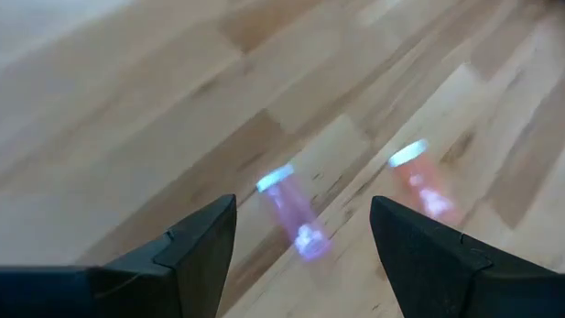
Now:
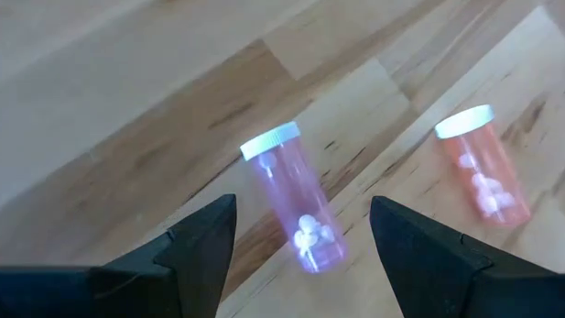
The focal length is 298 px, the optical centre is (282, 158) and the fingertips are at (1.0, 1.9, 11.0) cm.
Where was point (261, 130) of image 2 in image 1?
[269, 170]
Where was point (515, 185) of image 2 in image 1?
[452, 194]
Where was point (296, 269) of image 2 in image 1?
[298, 263]
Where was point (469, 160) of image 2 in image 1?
[417, 179]
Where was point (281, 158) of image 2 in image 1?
[283, 188]
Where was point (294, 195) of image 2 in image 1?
[294, 213]
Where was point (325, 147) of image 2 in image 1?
[313, 178]
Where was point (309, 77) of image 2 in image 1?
[299, 130]
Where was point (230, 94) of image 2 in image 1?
[246, 148]
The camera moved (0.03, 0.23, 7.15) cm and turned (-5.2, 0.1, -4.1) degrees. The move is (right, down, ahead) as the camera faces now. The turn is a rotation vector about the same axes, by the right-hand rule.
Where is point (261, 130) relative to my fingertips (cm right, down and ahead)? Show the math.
In image 1: (269, 170)
Lens distortion: small
Corrected for the turn = (269, 170) rotated by (5.2, -0.1, 4.1) degrees = (269, 142)
Shift in y = 142 − 130 = 12 px
Pixels from centre = 142 − 158 = -16 px
Depth = (focal length × move down − pixels from centre × move ahead) / shift = (298 × 0.23 − (-16) × 7.15) / 12 = (68.54 − (-114.4)) / 12 = 182.94 / 12 = 15.2 cm
Right of the camera = (x − centre x) × depth / focal length = (261 − 282) × 15.2 / 298 = -1.1 cm
Down from the camera = (y − centre y) × depth / focal length = (130 − 158) × 15.2 / 298 = -1.4 cm
From the fingertips = (right, down, depth) − fingertips = (-1.1, -1.4, 15.2) − (1.0, 1.9, 11.0) = (-2.1, -3.3, 4.2) cm
Would closing now pinch that exact spot? no
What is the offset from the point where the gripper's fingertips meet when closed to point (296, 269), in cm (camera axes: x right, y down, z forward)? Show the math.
In image 1: (298, 263)
Lens distortion: small
Corrected for the turn = (298, 263) rotated by (5.2, -0.1, 4.1) degrees = (291, 234)
Shift in y = 234 − 269 = -35 px
Pixels from centre = 234 − 158 = 76 px
Depth = (focal length × move down − pixels from centre × move ahead) / shift = (298 × 0.23 − 76 × 7.15) / (-35) = (68.54 − 543.4) / (-35) = -474.86 / (-35) = 13.6 cm
Right of the camera = (x − centre x) × depth / focal length = (296 − 282) × 13.6 / 298 = 0.6 cm
Down from the camera = (y − centre y) × depth / focal length = (269 − 158) × 13.6 / 298 = 5.1 cm
From the fingertips = (right, down, depth) − fingertips = (0.6, 5.1, 13.6) − (1.0, 1.9, 11.0) = (-0.4, 3.2, 2.6) cm
Would closing now pinch that exact spot? no
